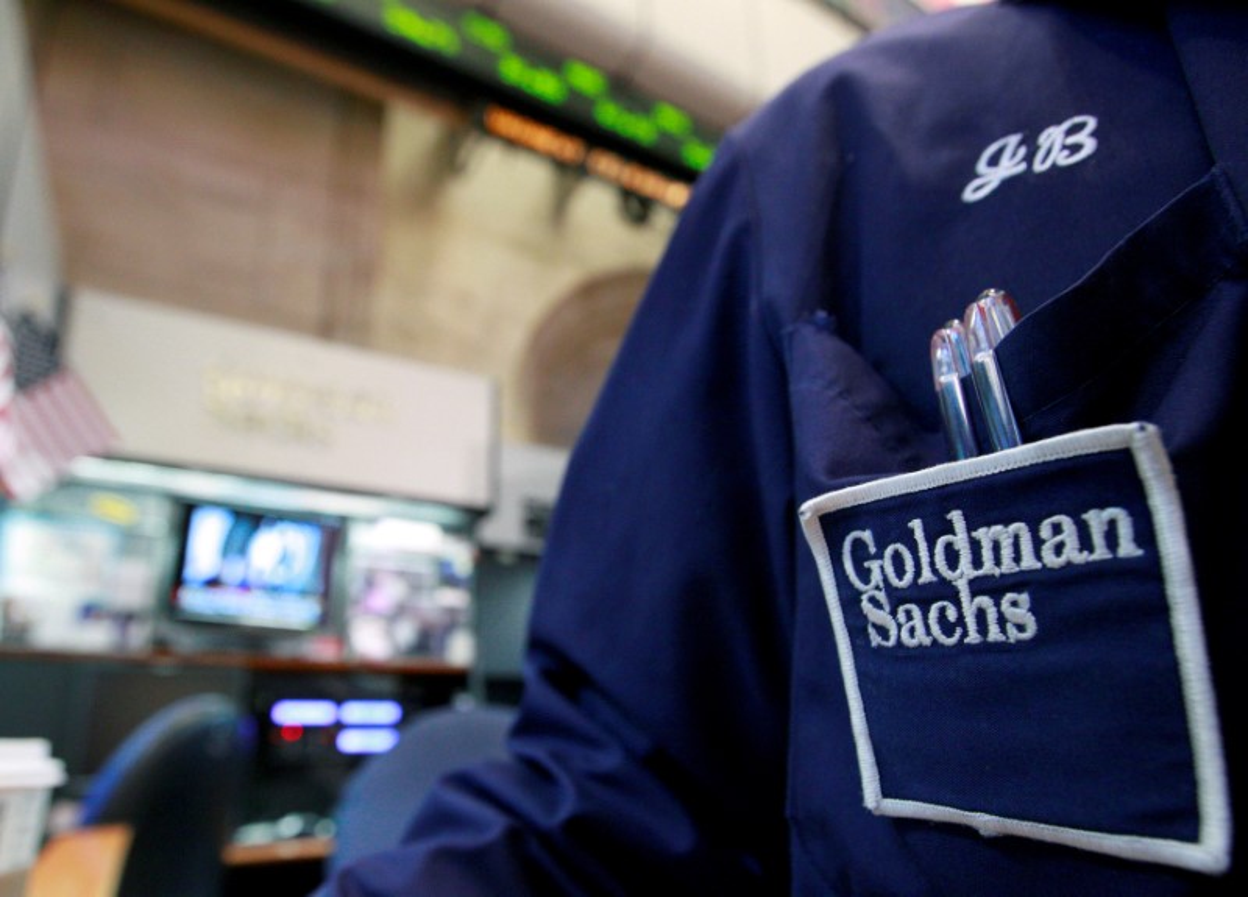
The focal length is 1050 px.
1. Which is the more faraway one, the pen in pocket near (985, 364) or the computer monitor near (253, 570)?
The computer monitor.
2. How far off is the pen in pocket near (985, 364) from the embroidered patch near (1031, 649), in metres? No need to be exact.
Approx. 0.08 metres.
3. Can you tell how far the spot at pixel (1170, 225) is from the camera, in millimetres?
Approx. 296 millimetres.
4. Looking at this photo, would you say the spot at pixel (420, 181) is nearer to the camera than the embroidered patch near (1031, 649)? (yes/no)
No.
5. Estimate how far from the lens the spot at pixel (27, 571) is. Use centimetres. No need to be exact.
Approx. 217 centimetres.
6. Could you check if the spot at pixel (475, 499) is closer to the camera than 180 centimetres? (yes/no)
No.
